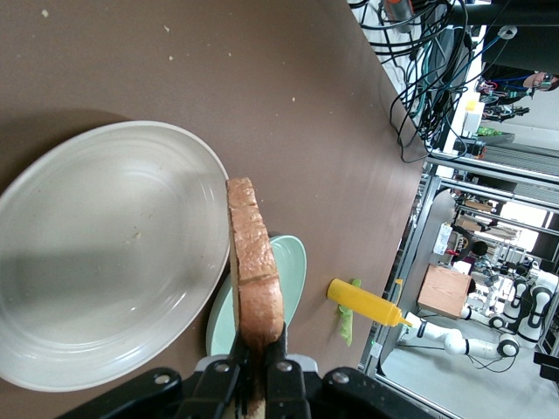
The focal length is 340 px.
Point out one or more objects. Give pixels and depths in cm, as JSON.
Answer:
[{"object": "slice", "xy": [256, 278], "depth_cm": 13.7}, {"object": "beige plate", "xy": [105, 253], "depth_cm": 24.1}]

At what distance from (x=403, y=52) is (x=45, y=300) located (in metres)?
0.649

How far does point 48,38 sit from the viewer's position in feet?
0.604

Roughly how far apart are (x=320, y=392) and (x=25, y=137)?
0.202 meters

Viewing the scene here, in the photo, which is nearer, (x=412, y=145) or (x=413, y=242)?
(x=412, y=145)

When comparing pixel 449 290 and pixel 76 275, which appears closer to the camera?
pixel 76 275

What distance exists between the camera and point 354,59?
0.512 m

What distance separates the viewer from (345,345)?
1.069 meters

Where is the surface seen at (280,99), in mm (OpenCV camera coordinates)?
(-2, -129, 383)

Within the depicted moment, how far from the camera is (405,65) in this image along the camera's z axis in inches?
27.96

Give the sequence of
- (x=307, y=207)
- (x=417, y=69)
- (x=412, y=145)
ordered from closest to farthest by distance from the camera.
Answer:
(x=307, y=207)
(x=417, y=69)
(x=412, y=145)

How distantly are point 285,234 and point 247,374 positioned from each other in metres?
0.359

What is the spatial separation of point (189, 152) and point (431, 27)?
628 millimetres

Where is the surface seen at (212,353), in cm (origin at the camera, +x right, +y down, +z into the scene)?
(-7.8, 15.7, 37.7)

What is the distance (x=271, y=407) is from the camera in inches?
3.50

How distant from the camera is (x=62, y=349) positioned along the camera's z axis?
23.3 centimetres

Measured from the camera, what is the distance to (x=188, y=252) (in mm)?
312

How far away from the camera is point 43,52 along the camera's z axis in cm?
18.4
